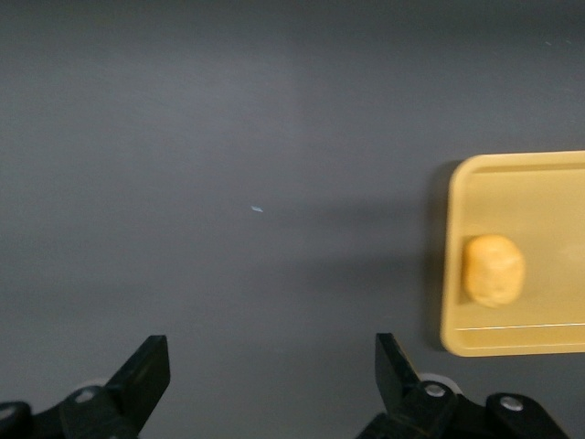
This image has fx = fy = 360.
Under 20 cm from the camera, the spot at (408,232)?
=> No.
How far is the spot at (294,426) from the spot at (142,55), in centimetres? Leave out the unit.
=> 54
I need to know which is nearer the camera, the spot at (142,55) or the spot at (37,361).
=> spot at (142,55)
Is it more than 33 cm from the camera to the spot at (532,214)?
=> Yes.
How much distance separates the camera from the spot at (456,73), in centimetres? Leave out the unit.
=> 41
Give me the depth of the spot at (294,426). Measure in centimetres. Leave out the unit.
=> 52
